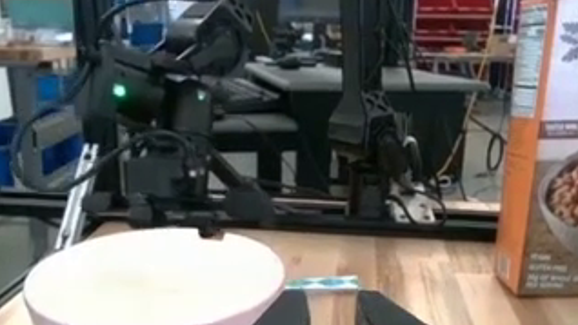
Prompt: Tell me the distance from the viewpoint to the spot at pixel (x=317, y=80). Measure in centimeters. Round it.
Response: I'd say 140 centimeters.

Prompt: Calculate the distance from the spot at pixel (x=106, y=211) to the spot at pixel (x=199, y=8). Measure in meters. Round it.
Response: It comes to 0.37 meters.

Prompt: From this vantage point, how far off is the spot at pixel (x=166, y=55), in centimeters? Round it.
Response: Somewhere near 57 centimeters.

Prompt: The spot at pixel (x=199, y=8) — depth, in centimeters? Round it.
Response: Roughly 60 centimeters.

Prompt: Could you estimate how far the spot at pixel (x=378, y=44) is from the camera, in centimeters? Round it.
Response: It's about 73 centimeters away.

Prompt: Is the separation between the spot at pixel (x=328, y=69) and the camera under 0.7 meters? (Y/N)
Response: N

